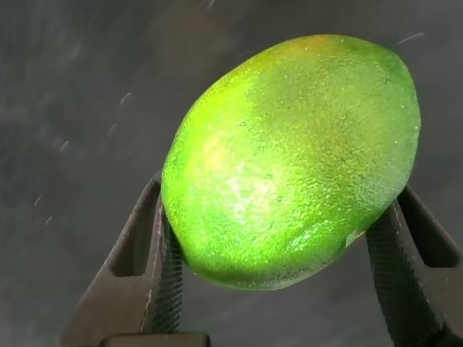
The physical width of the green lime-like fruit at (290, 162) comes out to 5.4 cm.
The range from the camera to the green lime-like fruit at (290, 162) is 7.2 cm.
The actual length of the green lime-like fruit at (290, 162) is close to 7.6 cm.
